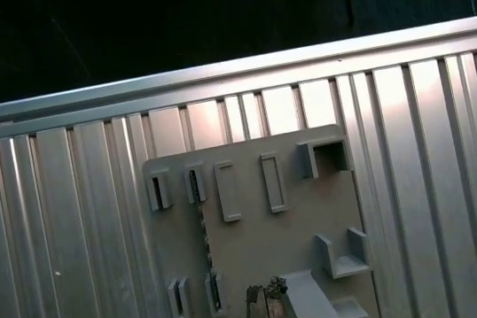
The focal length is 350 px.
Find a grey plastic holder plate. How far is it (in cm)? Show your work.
Position in the image: (278, 196)
Opposite edges: (160, 262), (361, 225)
Size in pixels = √((361 - 160)² + (262 - 225)²) = 204 px
Real size ≈ 20.7 cm
Depth = focal length × real size / size in pixels = 350 × 20.7 / 204 = 35.5 cm
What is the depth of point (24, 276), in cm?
35.7
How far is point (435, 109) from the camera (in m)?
0.37
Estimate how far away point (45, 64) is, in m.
1.17
